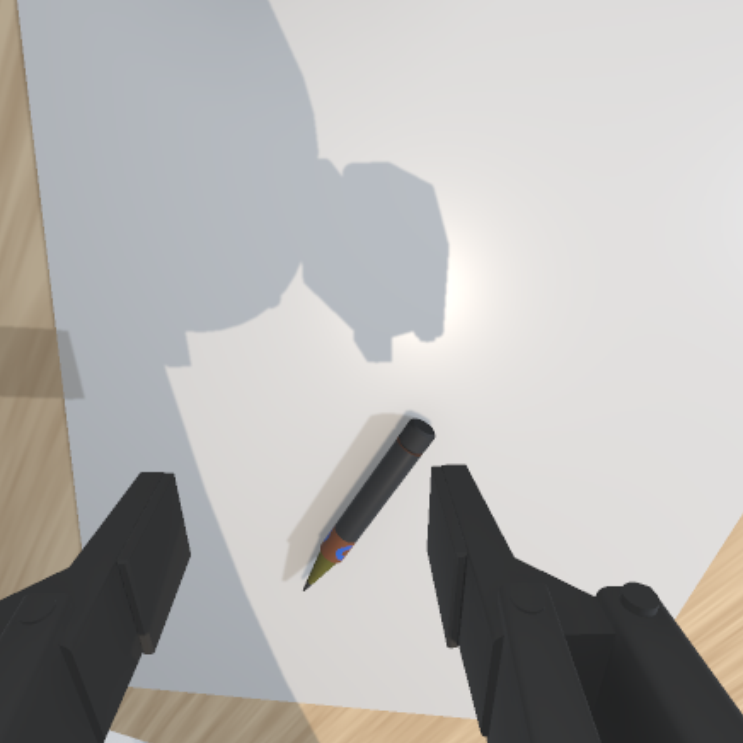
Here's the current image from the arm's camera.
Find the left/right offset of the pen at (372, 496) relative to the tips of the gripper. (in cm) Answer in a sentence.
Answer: The left/right gap between the gripper fingers and the pen at (372, 496) measures 1.8 centimetres right.
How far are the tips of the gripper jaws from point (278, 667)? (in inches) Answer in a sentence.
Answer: Measured at the fingertips, my distance to point (278, 667) is 6.4 inches.
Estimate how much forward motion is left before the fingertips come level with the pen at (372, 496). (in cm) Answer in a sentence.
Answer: The along-axis distance from the fingertips to the pen at (372, 496) works out to 5.6 centimetres.
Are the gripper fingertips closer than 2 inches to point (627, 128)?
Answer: no
